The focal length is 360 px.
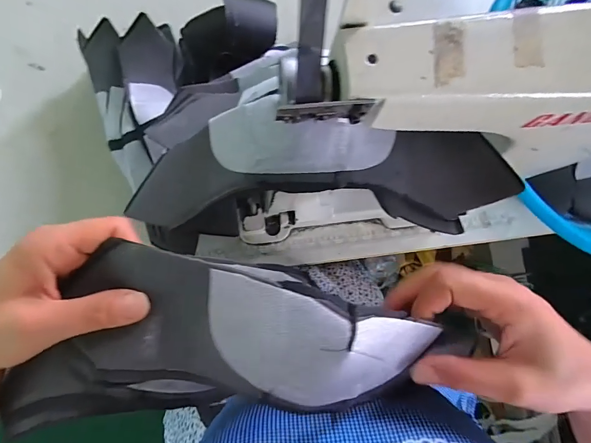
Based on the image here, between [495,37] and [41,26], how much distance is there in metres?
0.668

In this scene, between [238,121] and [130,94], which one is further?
[130,94]

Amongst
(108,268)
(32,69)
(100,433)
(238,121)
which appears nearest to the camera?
(108,268)

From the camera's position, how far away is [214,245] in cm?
58.5

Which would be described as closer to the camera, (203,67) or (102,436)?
(203,67)

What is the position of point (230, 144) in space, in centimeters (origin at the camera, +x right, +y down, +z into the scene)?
(-5.0, -5.9, 27.5)

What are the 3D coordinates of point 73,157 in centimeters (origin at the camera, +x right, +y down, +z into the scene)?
(-36.7, -10.6, 59.1)

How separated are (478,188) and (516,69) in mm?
84

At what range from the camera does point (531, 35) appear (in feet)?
0.757

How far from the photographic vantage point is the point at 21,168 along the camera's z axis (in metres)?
0.592

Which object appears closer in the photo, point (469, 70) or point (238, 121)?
point (469, 70)

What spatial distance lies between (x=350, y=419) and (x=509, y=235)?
51.1 centimetres

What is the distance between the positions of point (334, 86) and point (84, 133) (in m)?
0.512

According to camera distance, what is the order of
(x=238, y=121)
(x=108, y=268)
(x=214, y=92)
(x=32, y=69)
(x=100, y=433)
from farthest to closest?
(x=100, y=433) > (x=32, y=69) > (x=214, y=92) > (x=238, y=121) > (x=108, y=268)

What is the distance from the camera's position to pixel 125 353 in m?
0.208

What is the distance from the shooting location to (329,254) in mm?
607

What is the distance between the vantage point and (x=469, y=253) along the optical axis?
53.11 inches

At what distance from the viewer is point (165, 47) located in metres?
0.506

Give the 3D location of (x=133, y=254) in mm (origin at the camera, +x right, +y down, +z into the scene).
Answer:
(-92, 19, 203)

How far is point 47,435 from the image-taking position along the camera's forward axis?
1429mm

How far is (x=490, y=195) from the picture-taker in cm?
27.0

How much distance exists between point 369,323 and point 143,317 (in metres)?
0.129

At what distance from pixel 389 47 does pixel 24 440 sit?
1841 millimetres
